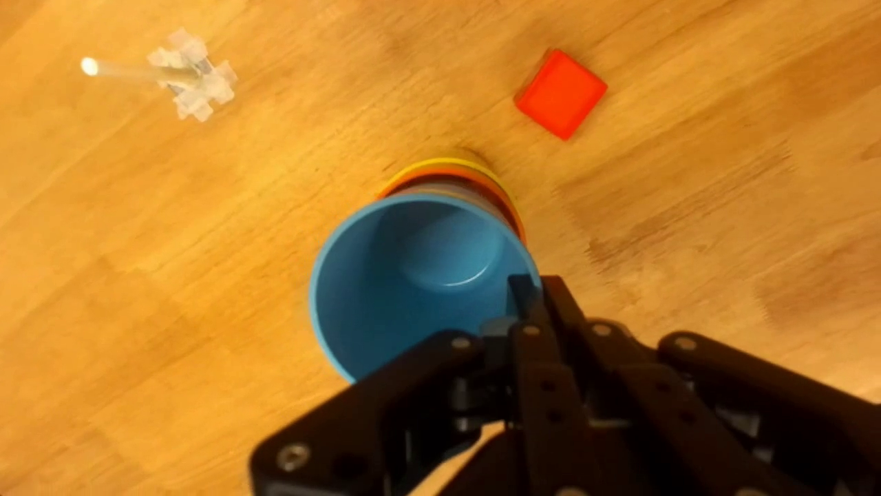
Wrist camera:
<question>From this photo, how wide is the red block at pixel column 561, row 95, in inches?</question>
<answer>Roughly 1.4 inches.</answer>
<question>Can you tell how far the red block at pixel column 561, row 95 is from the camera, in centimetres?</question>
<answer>Roughly 27.6 centimetres.</answer>
